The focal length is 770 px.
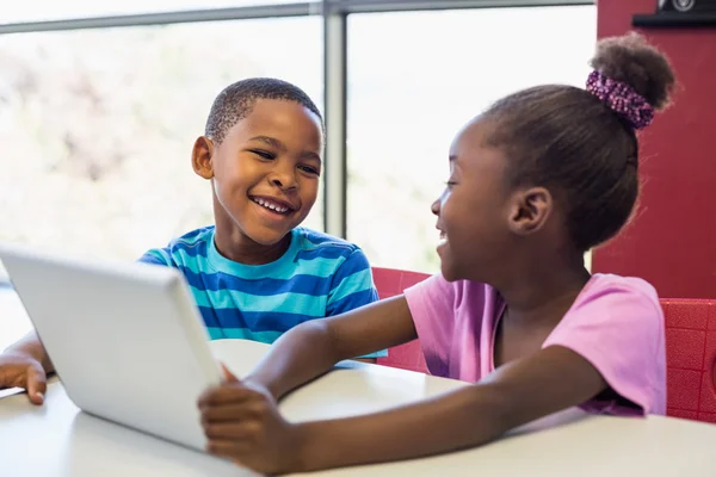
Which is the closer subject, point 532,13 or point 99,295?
point 99,295

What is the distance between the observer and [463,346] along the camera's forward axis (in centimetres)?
110

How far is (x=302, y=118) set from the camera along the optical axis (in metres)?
1.32

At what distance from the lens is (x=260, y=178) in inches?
52.0

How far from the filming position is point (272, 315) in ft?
4.46

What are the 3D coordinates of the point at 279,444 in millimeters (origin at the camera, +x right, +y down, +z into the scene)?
(-67, 176, 659)

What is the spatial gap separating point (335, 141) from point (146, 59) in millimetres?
904

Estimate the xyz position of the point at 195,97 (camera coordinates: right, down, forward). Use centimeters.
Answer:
(-62, -54, 294)

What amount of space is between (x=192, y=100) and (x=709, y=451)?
2511 millimetres

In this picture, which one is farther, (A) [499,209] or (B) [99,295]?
(A) [499,209]

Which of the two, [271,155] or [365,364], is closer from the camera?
[365,364]

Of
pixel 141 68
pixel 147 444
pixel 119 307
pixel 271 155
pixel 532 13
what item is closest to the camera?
pixel 119 307

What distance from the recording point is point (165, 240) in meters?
3.22

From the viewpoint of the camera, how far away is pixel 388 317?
1.09 m

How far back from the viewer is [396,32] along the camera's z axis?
8.55 ft

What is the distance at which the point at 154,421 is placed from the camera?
0.74 metres

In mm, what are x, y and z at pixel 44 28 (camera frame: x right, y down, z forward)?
(-1288, -866, 3172)

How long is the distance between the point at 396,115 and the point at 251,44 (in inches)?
23.7

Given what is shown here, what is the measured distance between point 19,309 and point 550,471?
194 cm

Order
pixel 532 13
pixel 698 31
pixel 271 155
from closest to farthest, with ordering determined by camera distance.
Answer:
pixel 271 155, pixel 698 31, pixel 532 13

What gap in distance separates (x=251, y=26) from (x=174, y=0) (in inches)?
11.8

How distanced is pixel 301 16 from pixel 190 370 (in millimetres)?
2209

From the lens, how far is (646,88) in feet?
3.22
